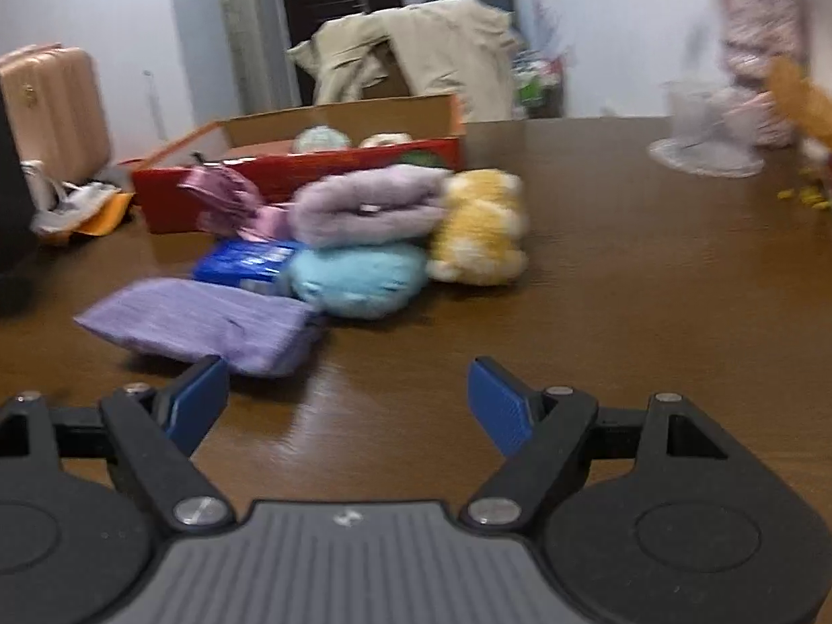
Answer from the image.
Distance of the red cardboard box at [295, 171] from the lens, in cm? 43.3
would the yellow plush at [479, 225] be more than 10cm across no
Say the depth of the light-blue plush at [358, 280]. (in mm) 298
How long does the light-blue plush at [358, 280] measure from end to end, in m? 0.089
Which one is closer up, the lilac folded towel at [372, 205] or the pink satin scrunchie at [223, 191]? lilac folded towel
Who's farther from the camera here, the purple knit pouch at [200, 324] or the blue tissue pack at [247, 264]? blue tissue pack
